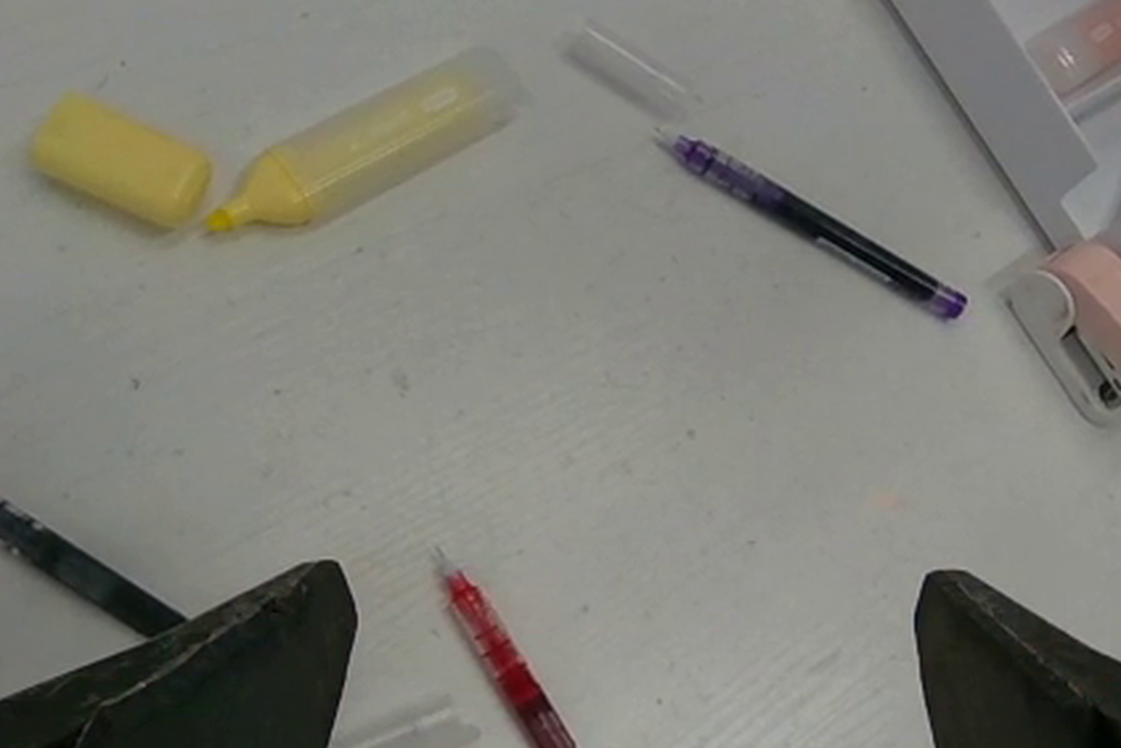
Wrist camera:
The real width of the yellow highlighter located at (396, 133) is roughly 0.026 m.
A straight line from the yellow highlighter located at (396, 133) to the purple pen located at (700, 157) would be 0.099 m long.
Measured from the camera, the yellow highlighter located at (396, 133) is 0.309 m away.
